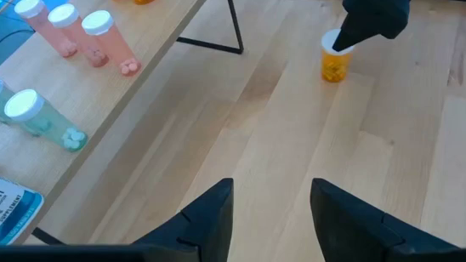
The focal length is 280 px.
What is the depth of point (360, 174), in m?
0.352
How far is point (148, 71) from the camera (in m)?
0.301
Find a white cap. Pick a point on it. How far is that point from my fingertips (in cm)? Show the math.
Where the fingertips would meet: at (272, 195), depth ≈ 11.0 cm
White cap: at (25, 103), depth ≈ 20.8 cm
Forward = object depth − fingertip depth = 20.8 − 11.0 = 9.8 cm
Right of the fingertips ≈ -17.9 cm
Down from the fingertips ≈ -5.2 cm
Distance = √(forward² + right² + down²) = √(9.8² + (-17.9)² + (-5.2)²) = 21.1 cm
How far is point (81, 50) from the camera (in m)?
0.299
